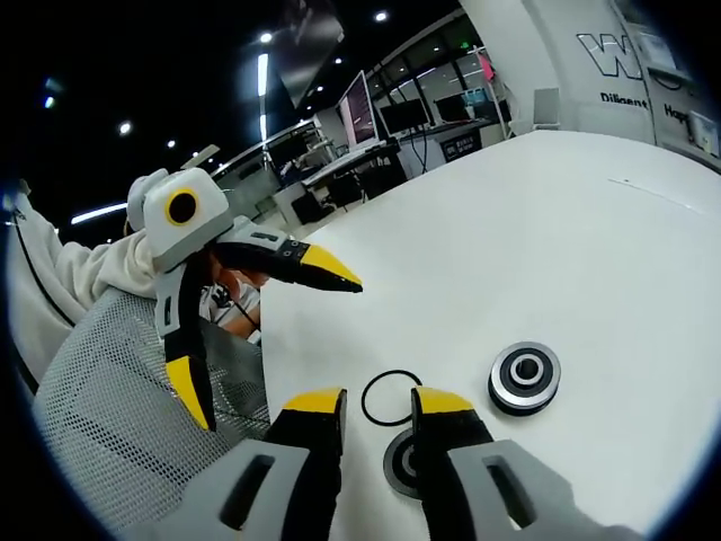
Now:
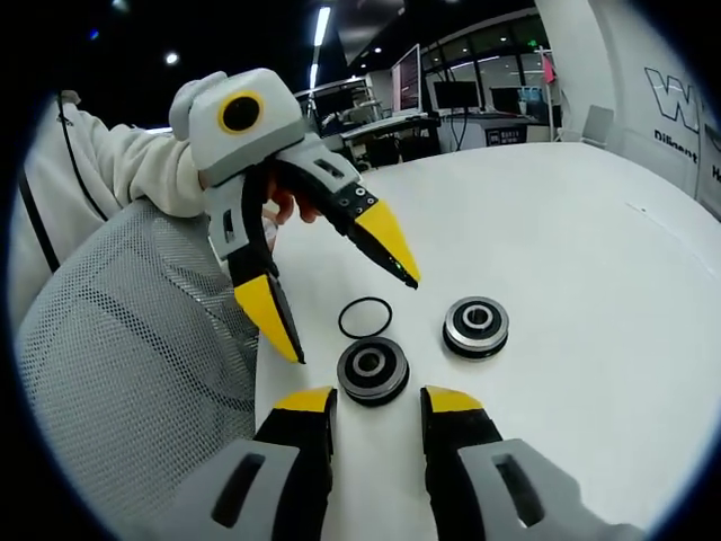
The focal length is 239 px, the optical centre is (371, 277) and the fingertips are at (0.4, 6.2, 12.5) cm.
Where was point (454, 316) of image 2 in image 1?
[501, 371]
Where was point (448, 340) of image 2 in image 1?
[497, 400]
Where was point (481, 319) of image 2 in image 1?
[532, 372]
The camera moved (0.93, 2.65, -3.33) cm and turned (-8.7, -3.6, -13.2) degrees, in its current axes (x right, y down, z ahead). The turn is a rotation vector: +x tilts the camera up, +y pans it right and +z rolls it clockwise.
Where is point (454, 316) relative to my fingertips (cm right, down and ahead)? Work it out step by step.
In image 1: (501, 371)
Lens distortion: too large to triangulate
Estimated depth ~ 14.5 cm
Right of the camera ~ 5.3 cm
Down from the camera ~ 2.5 cm
Offset = (right, down, depth) - fingertips = (5.3, 2.5, 14.5) - (0.4, 6.2, 12.5) = (4.9, -3.7, 2.0) cm
Between the fingers? no
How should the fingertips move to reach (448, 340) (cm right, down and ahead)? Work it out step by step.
In image 1: (497, 400)
Lens distortion: too large to triangulate
Estimated depth ~ 13.8 cm
Right of the camera ~ 4.8 cm
Down from the camera ~ 3.9 cm
Offset = (right, down, depth) - fingertips = (4.8, 3.9, 13.8) - (0.4, 6.2, 12.5) = (4.4, -2.3, 1.3) cm
Between the fingers? no
